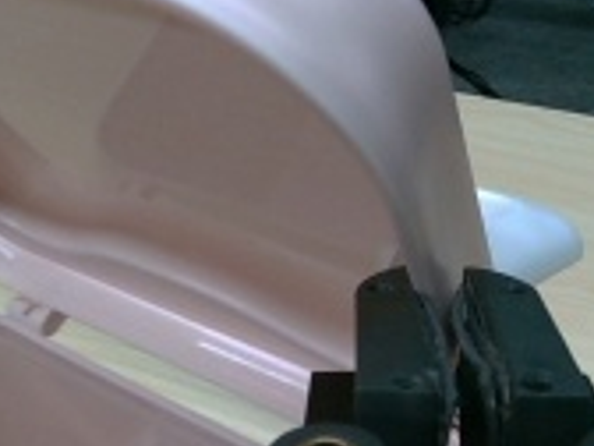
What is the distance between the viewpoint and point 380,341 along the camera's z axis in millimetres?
87

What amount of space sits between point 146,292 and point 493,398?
0.637 ft

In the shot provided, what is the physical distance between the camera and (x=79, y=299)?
26.9 cm

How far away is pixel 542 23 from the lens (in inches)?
71.38

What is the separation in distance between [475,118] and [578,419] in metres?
0.483

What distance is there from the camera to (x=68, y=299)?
0.270 meters

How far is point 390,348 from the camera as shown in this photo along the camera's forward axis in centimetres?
8.5

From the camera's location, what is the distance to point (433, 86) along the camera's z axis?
0.317 feet

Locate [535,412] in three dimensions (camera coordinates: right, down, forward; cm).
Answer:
(2.3, 1.9, 7.2)

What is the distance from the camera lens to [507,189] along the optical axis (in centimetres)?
47.4

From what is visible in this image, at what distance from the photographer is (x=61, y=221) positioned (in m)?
0.270

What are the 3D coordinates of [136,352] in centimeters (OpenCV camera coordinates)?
(-8.8, 7.2, 43.0)

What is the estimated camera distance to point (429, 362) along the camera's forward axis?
82mm

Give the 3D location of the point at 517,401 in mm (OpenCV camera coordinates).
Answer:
(22, 17, 73)
